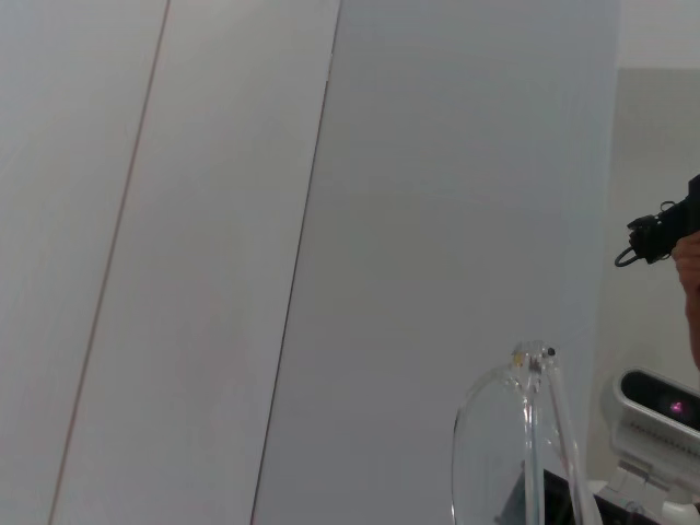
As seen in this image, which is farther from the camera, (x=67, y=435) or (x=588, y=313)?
(x=588, y=313)

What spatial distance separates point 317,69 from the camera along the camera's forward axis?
2.976 ft

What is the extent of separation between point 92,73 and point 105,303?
0.166 meters

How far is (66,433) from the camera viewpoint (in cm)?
46.8

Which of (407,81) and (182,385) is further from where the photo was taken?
(407,81)

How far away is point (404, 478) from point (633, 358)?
3.367 feet

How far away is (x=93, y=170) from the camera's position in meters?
0.481

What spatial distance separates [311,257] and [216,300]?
219mm

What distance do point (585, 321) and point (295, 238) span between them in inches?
14.33

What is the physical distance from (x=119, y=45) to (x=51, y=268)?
17.7 centimetres

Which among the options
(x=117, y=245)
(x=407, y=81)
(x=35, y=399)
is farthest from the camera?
(x=407, y=81)

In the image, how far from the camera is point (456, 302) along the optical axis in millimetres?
808

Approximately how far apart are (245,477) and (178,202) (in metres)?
0.338

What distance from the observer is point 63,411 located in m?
0.465

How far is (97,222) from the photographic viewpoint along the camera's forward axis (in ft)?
1.605

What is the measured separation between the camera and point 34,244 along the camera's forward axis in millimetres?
431

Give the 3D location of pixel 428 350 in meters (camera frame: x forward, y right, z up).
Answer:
(0.797, 0.102, -0.101)

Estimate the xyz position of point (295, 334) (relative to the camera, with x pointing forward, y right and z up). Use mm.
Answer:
(830, -58, -85)

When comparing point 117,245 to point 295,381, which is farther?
point 295,381

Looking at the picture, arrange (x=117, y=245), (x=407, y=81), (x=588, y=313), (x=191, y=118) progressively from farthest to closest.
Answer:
(x=407, y=81), (x=588, y=313), (x=191, y=118), (x=117, y=245)

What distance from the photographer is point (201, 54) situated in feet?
2.025

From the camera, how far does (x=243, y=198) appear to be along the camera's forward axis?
0.712 meters

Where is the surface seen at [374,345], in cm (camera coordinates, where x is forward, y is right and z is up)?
(81.1, 3.9, -9.6)
